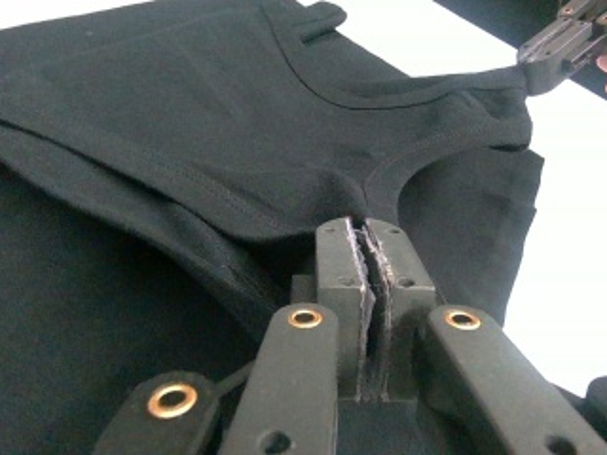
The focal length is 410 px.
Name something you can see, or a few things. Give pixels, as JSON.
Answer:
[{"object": "curved neckline", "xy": [365, 93]}]

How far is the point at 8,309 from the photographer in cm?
15.1

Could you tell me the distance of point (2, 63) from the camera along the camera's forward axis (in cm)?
20.9

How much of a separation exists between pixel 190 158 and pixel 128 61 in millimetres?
80

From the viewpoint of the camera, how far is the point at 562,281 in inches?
9.74

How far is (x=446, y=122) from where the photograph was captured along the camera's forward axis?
234 millimetres

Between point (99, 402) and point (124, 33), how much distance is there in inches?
8.61

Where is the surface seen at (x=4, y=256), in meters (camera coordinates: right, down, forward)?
(-0.113, 0.011, 0.160)

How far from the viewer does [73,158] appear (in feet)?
0.585

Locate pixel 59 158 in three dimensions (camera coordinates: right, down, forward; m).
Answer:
(-0.102, -0.029, 0.176)

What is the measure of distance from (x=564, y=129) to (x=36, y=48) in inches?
16.61

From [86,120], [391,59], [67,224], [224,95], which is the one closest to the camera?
[67,224]

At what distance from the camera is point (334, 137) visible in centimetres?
25.8

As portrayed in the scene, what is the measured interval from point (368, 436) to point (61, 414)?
0.108 metres

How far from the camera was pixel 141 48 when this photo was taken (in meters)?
0.253

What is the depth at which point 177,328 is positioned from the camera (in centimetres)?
15.8

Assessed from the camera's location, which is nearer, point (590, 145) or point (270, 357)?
point (270, 357)

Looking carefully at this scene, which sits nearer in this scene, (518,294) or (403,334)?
(403,334)
